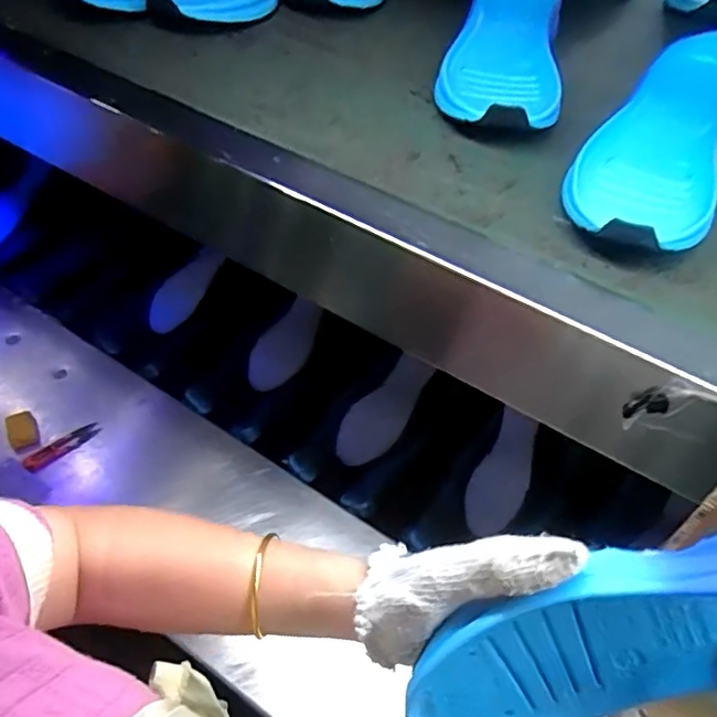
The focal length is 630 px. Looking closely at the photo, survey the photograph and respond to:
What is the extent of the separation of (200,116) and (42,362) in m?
0.564

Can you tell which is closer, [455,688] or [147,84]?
[455,688]

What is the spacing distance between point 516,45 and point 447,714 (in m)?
0.520

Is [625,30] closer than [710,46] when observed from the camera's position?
No

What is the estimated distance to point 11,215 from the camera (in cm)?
117.3

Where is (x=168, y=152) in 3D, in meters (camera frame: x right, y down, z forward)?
(-0.155, -0.162, 0.525)

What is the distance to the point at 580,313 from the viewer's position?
39.3cm

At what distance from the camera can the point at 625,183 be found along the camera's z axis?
449 mm

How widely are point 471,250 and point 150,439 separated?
0.579 metres

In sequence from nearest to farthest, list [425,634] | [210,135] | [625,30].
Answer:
[425,634] → [210,135] → [625,30]

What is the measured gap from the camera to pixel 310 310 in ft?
3.065

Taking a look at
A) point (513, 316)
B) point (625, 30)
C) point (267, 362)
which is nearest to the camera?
point (625, 30)

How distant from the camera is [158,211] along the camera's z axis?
1.854ft

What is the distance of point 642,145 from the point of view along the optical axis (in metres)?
0.477

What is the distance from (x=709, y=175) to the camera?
18.02 inches

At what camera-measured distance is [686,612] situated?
0.274 m

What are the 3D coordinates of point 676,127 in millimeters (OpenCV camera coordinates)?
(226, -162, 485)

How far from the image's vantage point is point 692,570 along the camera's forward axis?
0.854 ft

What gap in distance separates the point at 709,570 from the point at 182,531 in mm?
271

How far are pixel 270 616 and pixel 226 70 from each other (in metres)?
0.470

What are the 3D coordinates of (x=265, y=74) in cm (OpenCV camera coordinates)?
(-8.3, -24.4, 58.2)

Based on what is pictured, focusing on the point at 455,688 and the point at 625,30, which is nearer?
the point at 455,688

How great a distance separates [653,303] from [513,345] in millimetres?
396
